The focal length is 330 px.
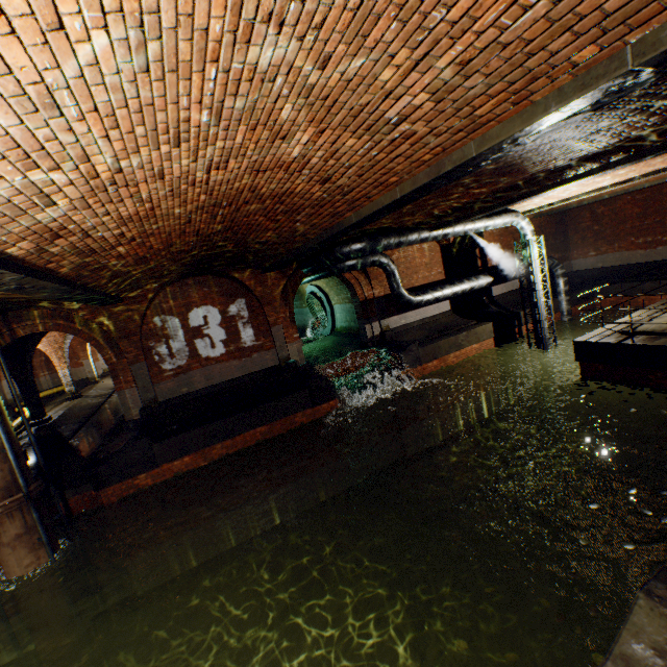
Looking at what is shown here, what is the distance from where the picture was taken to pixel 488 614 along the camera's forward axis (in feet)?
27.1

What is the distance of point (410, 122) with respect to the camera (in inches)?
115

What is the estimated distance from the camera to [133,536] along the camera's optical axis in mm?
9828

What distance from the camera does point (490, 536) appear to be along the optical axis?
1047 cm

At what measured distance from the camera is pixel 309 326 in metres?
24.5

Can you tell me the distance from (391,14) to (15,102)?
2.03 metres

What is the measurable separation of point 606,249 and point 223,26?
80.3 feet

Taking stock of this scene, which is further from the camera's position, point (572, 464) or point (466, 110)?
point (572, 464)

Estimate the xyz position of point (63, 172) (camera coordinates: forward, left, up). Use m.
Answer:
(2.50, 2.03, 1.21)

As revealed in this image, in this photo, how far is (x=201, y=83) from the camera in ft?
6.75

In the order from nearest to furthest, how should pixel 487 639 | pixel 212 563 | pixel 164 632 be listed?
pixel 487 639, pixel 164 632, pixel 212 563

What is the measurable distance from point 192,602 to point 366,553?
5334mm

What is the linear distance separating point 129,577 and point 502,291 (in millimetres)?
20482

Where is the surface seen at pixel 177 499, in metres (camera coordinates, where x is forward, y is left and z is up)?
(10.27, 4.80, -5.12)

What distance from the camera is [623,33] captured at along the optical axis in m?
2.03

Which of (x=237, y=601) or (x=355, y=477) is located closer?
(x=237, y=601)

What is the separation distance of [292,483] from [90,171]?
37.0 ft

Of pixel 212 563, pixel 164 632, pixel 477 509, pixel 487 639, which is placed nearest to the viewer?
pixel 487 639

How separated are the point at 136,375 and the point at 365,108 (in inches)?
461

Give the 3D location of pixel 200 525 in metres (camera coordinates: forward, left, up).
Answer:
(10.59, 4.22, -6.10)

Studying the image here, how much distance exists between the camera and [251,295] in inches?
518

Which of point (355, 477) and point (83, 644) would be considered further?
point (355, 477)

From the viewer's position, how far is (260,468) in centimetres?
1129
